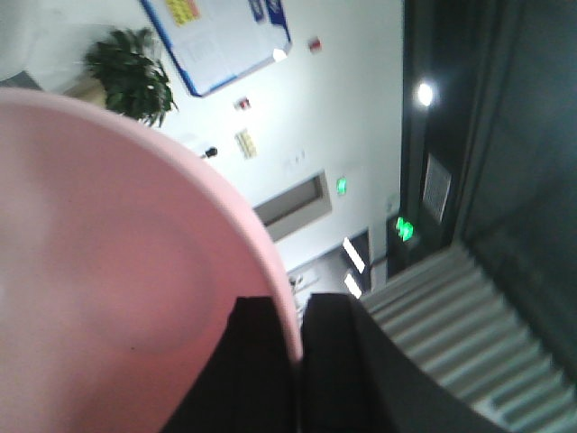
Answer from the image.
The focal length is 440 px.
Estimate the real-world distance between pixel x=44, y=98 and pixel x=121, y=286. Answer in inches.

about 3.3 in

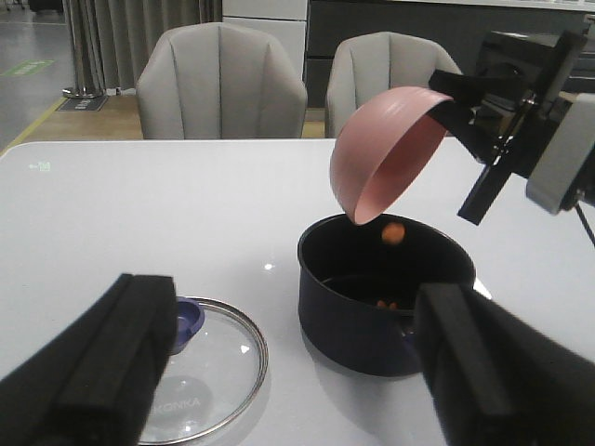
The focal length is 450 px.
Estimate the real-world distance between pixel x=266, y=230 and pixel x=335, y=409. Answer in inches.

about 11.6 in

